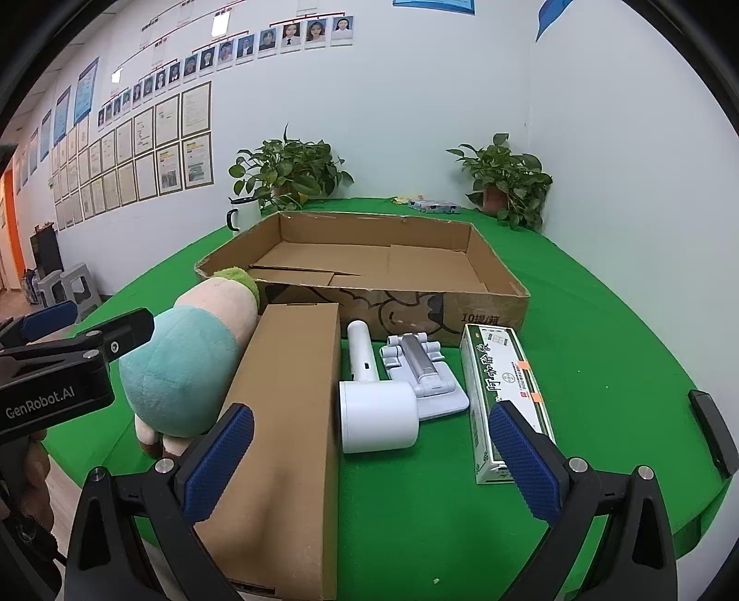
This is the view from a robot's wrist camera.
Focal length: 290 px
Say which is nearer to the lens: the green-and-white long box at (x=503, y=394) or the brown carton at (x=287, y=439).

The brown carton.

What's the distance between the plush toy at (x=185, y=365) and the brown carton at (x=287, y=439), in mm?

Roughly 96 mm.

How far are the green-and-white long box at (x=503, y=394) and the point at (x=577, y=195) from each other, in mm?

Roughly 924 mm.

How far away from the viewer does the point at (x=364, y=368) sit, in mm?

Roughly 265 mm.

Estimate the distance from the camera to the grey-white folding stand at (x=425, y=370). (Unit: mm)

Roughly 287 mm.

